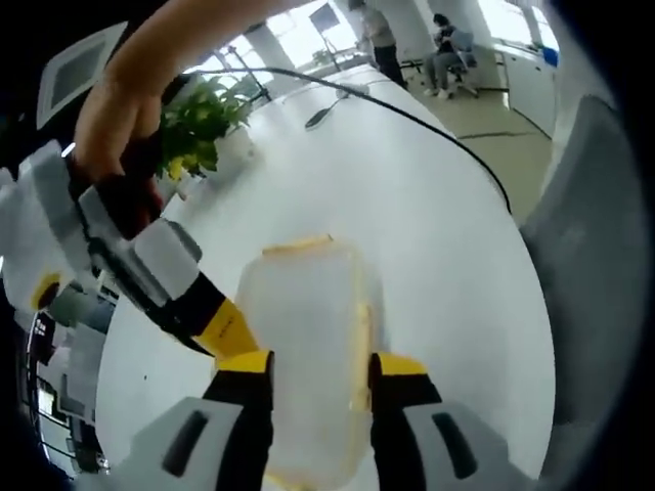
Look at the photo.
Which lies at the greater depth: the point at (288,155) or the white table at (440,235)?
point at (288,155)
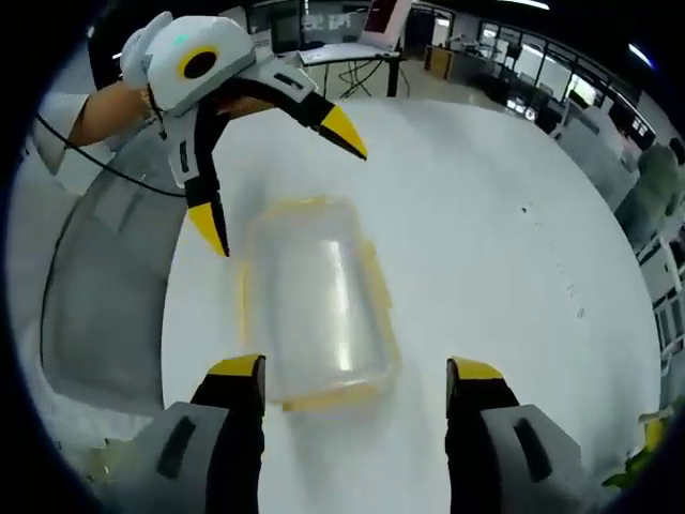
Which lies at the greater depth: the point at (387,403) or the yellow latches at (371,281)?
yellow latches at (371,281)
